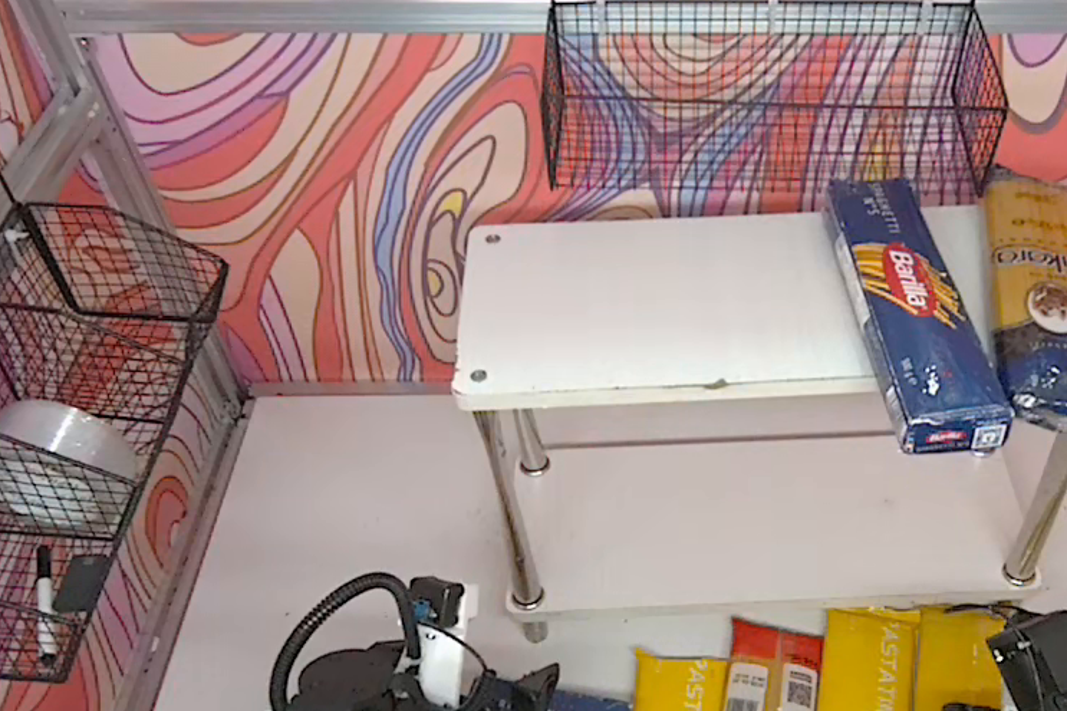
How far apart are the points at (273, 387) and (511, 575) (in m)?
0.52
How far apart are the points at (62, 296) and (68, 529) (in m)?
0.25
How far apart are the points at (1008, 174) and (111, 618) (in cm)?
92.5
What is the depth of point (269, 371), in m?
1.25
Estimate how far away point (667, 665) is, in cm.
97.6
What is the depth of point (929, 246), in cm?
80.5
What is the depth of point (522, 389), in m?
0.75
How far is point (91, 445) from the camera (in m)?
0.74
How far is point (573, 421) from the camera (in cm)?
117.0
